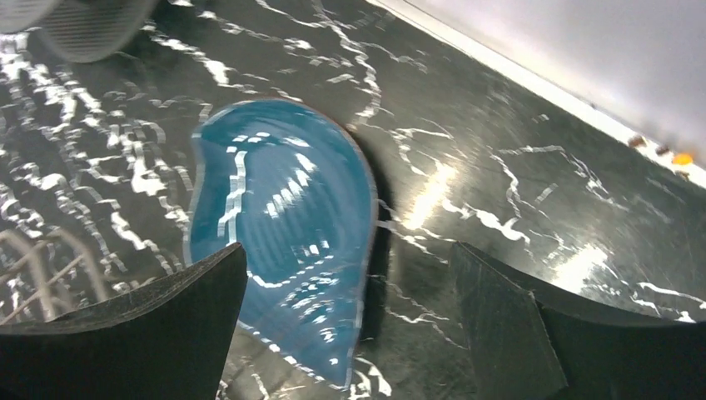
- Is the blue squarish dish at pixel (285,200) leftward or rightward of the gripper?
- That's left.
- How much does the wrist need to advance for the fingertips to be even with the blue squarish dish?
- 0.096 meters.
